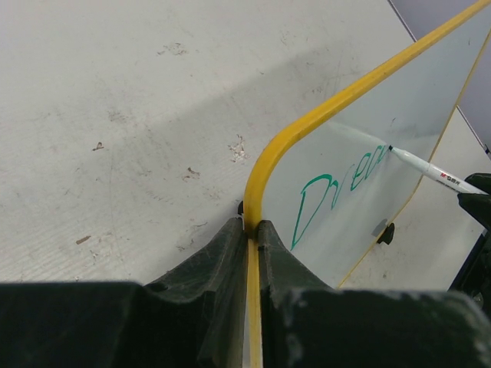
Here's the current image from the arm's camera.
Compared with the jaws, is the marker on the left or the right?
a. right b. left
a
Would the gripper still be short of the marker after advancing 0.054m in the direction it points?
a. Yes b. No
a
